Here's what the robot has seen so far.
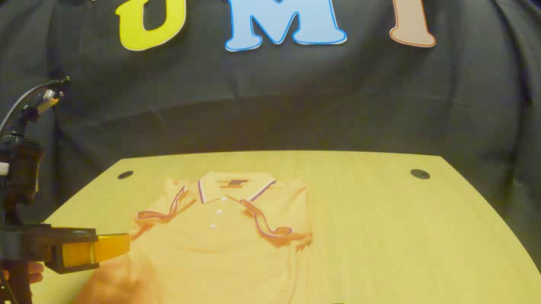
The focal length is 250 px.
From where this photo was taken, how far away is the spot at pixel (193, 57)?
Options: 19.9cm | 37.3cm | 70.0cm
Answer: 70.0cm
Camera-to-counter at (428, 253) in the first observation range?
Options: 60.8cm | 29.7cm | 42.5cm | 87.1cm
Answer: 29.7cm
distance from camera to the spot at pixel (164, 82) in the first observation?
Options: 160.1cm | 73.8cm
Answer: 73.8cm
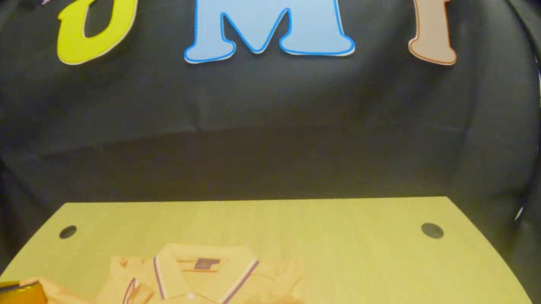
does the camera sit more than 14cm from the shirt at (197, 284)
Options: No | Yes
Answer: Yes
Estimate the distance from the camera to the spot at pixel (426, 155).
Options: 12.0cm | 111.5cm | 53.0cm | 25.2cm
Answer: 53.0cm
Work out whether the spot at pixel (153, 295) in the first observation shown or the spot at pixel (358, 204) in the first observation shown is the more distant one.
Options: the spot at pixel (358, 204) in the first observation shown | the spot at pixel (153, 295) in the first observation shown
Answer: the spot at pixel (358, 204) in the first observation shown
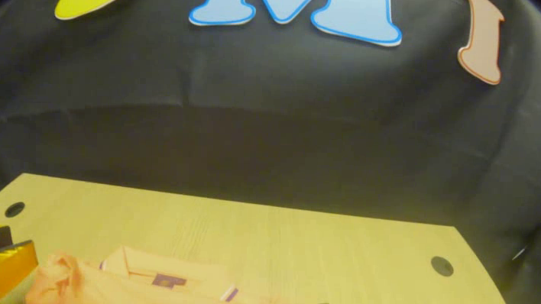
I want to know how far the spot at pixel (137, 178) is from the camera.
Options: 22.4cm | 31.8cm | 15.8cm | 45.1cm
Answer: 45.1cm
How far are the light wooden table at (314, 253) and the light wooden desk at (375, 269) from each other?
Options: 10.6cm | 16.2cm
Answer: 10.6cm
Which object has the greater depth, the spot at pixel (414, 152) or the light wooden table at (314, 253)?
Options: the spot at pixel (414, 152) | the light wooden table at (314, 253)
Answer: the spot at pixel (414, 152)
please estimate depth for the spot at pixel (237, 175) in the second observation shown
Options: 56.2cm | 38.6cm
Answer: 56.2cm
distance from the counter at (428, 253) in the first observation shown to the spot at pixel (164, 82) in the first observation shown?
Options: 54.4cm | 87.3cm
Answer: 87.3cm
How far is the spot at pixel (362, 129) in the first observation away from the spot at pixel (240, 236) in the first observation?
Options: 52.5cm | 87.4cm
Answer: 52.5cm
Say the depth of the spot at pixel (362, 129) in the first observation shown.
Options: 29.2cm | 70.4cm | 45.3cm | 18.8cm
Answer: 70.4cm
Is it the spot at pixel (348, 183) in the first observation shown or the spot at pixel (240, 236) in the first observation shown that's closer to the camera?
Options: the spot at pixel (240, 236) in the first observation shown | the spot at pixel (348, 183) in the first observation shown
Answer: the spot at pixel (240, 236) in the first observation shown
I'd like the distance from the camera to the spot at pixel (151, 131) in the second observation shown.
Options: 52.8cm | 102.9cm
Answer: 52.8cm
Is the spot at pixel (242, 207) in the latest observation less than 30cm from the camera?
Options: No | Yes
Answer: No
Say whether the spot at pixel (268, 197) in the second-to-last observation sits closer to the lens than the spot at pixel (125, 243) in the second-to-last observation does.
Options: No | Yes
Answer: No
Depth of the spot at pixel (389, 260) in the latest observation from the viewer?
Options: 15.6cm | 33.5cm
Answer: 33.5cm
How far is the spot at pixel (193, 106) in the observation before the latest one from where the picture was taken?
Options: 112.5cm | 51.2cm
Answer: 51.2cm
